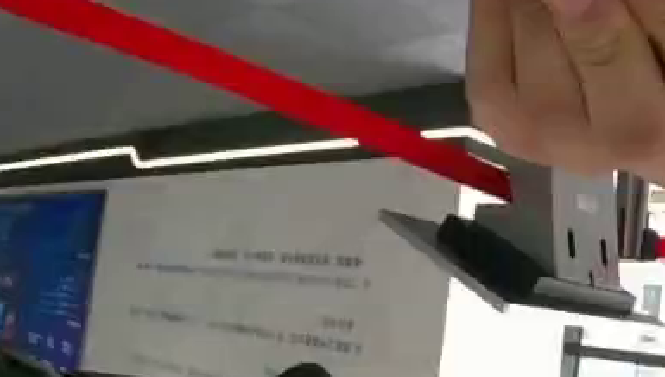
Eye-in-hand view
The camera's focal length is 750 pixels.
Which one is more in the foreground, the spot at pixel (175, 57) or the spot at pixel (641, 370)?
Looking at the spot at pixel (175, 57) and the spot at pixel (641, 370), the camera sits closer to the spot at pixel (175, 57).

Which one is more in the foreground, the spot at pixel (598, 348) or the spot at pixel (487, 249)?
Looking at the spot at pixel (598, 348) and the spot at pixel (487, 249), the camera sits closer to the spot at pixel (487, 249).

Which one is more in the foreground, the spot at pixel (544, 184) or the spot at pixel (579, 351)?
Looking at the spot at pixel (544, 184) and the spot at pixel (579, 351), the camera sits closer to the spot at pixel (544, 184).

